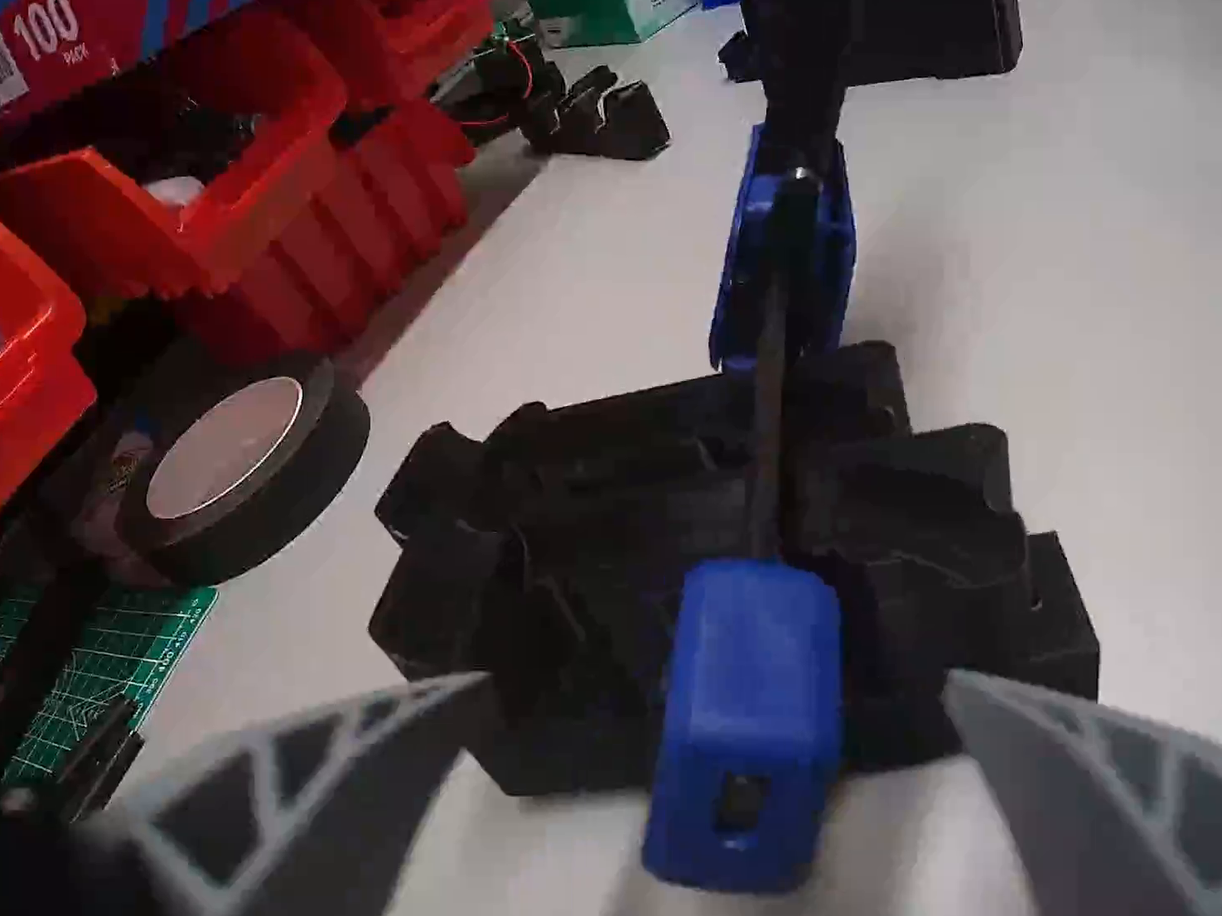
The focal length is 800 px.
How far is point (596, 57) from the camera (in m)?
0.585
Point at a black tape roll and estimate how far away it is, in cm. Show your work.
Location: (243, 479)
Endpoints: (152, 562), (346, 381)
Span in pixels = √((346 − 152)² + (562 − 381)²) = 265 px
Actual span ≈ 10.1 cm
Distance = focal length × actual span / span in pixels = 800 × 10.1 / 265 = 30.5 cm
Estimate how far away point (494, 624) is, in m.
0.160
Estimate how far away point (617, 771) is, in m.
0.177
